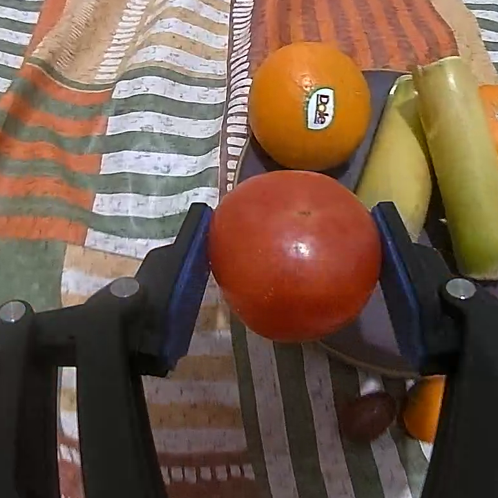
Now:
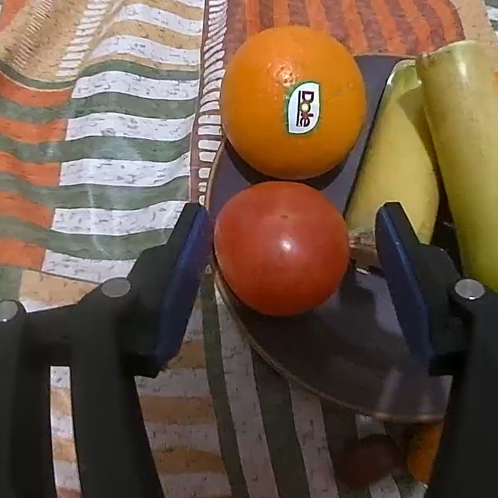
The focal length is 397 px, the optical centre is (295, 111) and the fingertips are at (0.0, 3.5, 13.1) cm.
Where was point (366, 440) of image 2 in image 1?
[367, 396]
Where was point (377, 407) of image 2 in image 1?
[378, 362]
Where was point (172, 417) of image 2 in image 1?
[198, 373]
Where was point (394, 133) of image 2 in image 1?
[394, 134]
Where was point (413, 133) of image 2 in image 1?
[410, 135]
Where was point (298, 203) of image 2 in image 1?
[309, 195]
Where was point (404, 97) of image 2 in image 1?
[403, 105]
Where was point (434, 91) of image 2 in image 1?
[427, 98]
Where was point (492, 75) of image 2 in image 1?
[478, 86]
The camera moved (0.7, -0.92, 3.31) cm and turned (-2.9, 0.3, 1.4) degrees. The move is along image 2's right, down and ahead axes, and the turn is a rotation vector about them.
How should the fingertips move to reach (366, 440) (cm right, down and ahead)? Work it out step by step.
Same point in image 1: (367, 396)
Lens distortion: too large to triangulate
Depth ≈ 10.9 cm
Right of the camera ≈ 2.7 cm
Down from the camera ≈ 12.4 cm
Offset = (right, down, depth) - fingertips = (2.7, 12.4, 10.9) - (0.0, 3.5, 13.1) = (2.7, 8.9, -2.2) cm
Between the fingers? no
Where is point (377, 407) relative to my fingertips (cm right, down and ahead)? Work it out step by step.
Same point in image 1: (378, 362)
Lens distortion: too large to triangulate
Depth ≈ 11.2 cm
Right of the camera ≈ 2.9 cm
Down from the camera ≈ 10.7 cm
Offset = (right, down, depth) - fingertips = (2.9, 10.7, 11.2) - (0.0, 3.5, 13.1) = (2.9, 7.2, -1.9) cm
Between the fingers? no
